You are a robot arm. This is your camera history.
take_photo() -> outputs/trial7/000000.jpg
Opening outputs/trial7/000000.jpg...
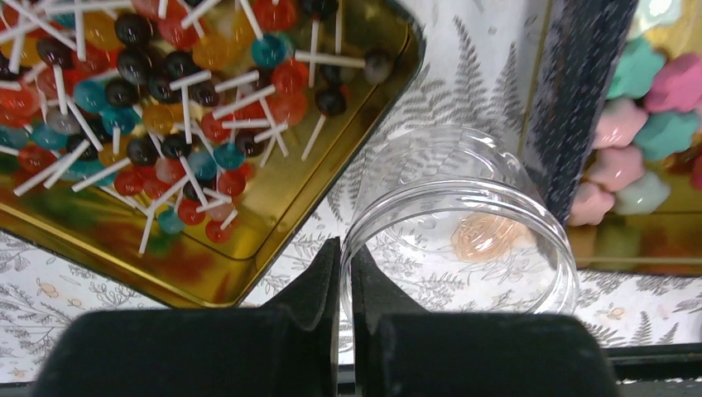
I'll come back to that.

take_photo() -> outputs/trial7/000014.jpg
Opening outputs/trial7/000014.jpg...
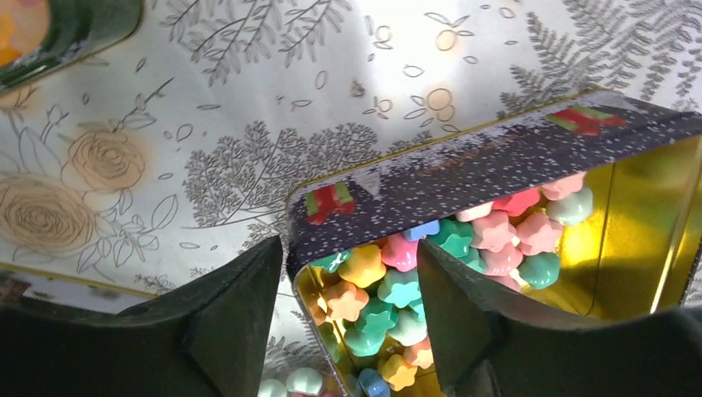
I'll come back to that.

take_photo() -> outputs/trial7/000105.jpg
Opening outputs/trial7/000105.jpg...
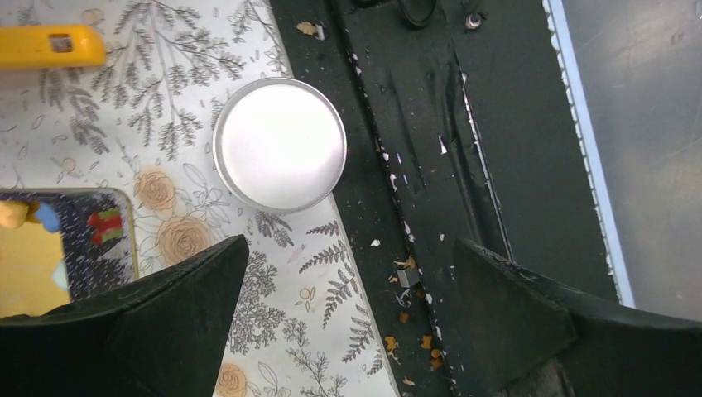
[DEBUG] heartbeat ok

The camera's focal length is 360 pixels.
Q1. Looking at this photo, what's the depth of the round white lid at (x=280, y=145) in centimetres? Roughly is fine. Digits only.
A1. 23

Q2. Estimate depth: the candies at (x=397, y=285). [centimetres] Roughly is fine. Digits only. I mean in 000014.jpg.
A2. 18

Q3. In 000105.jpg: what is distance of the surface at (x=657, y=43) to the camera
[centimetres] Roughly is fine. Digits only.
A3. 21

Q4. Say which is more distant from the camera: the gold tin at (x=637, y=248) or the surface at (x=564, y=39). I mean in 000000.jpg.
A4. gold tin at (x=637, y=248)

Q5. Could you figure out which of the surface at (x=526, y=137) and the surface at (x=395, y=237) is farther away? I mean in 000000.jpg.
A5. surface at (x=395, y=237)

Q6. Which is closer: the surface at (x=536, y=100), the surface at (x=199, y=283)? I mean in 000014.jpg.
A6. surface at (x=199, y=283)

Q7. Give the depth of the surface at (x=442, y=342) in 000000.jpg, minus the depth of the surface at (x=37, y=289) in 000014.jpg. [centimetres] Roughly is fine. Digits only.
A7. -12

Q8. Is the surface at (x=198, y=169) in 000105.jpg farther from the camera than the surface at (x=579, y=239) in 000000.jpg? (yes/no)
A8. yes

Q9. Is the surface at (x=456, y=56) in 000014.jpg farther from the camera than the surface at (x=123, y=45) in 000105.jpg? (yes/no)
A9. no

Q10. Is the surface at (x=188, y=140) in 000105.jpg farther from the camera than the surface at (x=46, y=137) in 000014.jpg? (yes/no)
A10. yes

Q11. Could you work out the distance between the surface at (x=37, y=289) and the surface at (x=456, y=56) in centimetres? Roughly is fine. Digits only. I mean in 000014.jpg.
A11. 21

